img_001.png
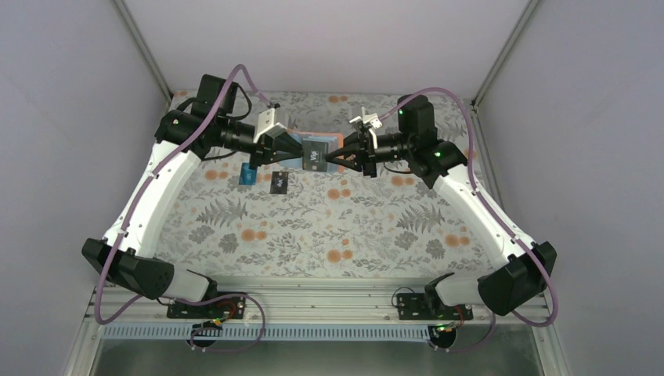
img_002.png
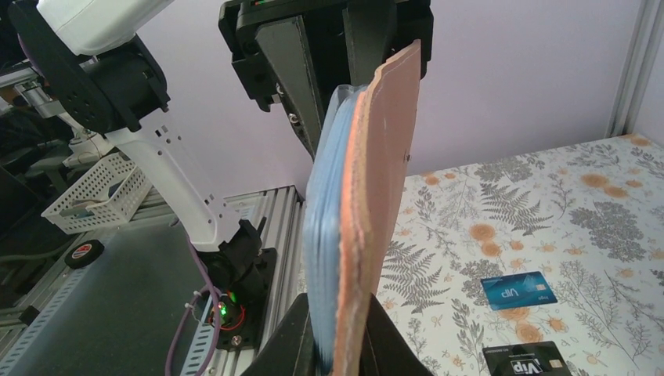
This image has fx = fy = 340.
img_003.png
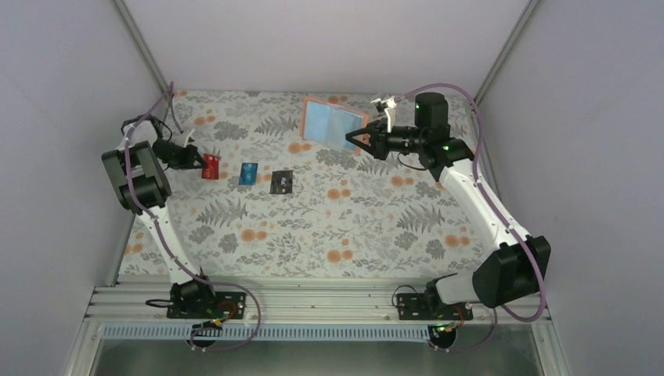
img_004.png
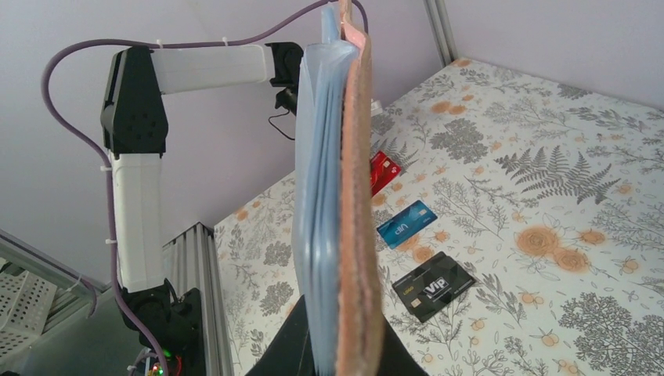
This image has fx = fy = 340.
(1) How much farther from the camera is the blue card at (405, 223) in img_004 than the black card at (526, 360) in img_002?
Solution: 0.126 m
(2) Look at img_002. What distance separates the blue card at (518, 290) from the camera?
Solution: 0.472 m
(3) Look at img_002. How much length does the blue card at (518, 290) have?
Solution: 0.088 m
